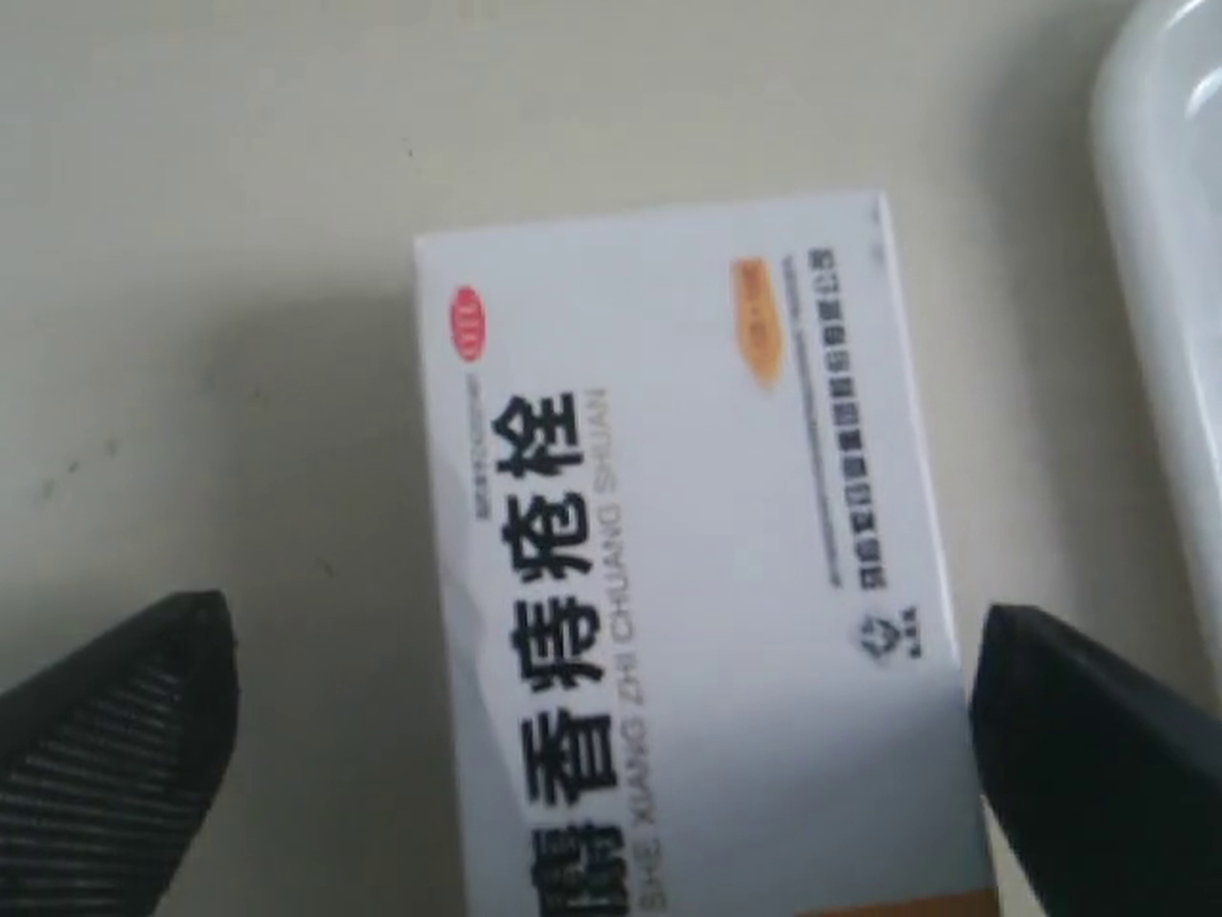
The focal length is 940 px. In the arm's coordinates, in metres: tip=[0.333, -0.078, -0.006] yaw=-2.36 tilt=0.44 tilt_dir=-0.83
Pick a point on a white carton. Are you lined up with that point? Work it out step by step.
White carton: pixel (690, 574)
Going straight down, the gripper lands at: (620, 666)
Gap right in the picture ≈ 0.006 m
Gap up in the picture ≈ 0.013 m
Picture right, in the arm's axes = (cos(yaw), sin(yaw)) = (cos(-2.36), sin(-2.36)) = (-0.710, -0.704)
Picture up, in the arm's axes = (-sin(yaw), cos(yaw)) = (0.704, -0.710)
Move = gap right · picture right + gap up · picture up = 0.006 · (-0.710, -0.704) + 0.013 · (0.704, -0.710) = (0.005, -0.013) m
New position = tip + move = (0.333, -0.078) + (0.005, -0.013) = (0.338, -0.091) m
Length of the move = √(0.005² + (-0.013)²) = 0.014 m
Lined up (within 0.02 m)? 0.014 < 0.02, so yes
